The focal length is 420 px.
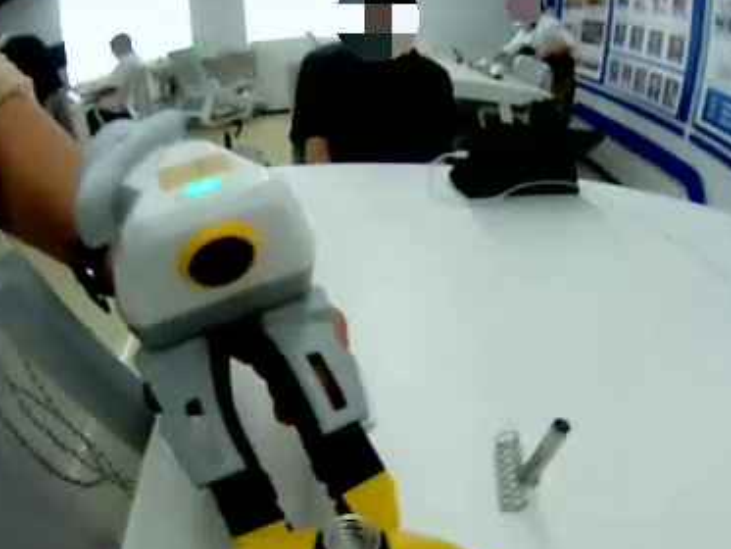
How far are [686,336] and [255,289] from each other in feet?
1.408

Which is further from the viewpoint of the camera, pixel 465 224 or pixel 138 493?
pixel 465 224

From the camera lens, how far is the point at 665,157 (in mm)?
2292

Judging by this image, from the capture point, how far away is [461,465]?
9.07 inches

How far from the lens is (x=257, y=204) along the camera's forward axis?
0.125 m

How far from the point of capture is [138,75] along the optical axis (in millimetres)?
3009

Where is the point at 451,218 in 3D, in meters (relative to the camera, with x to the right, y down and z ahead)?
(0.108, -0.072, 0.510)

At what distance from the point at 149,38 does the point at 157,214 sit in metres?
4.938

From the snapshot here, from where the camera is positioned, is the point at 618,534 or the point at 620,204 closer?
the point at 618,534

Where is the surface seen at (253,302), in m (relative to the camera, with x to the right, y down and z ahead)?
(-0.044, 0.011, 0.158)

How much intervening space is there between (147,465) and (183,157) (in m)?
0.201

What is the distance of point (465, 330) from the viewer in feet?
1.103

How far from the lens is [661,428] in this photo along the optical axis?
0.805 ft

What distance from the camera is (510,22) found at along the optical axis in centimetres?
372.3

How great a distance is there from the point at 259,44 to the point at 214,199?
4737 mm

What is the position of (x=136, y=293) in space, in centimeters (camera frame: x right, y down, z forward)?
(-7.7, 0.4, 12.4)

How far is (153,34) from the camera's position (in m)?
3.559

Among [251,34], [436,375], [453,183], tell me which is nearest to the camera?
[436,375]

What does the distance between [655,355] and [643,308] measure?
0.076 meters

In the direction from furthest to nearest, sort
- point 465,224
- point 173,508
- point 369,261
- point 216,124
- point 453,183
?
point 216,124
point 453,183
point 465,224
point 369,261
point 173,508

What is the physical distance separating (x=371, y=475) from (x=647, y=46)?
3.494 m

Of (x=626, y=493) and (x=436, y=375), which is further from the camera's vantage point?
(x=436, y=375)

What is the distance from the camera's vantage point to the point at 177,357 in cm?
15.0
